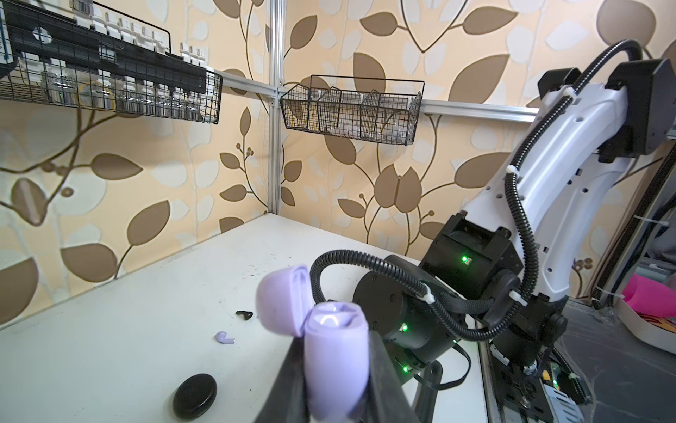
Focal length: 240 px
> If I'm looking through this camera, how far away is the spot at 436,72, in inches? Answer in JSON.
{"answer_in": 24.9}
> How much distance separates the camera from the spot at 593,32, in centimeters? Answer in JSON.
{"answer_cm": 49.9}
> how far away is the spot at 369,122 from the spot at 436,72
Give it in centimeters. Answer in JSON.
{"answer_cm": 21.4}
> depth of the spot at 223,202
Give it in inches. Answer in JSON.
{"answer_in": 29.3}
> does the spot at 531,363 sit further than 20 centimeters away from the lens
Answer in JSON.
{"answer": true}
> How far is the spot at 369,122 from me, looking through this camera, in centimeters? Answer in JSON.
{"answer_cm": 64.9}
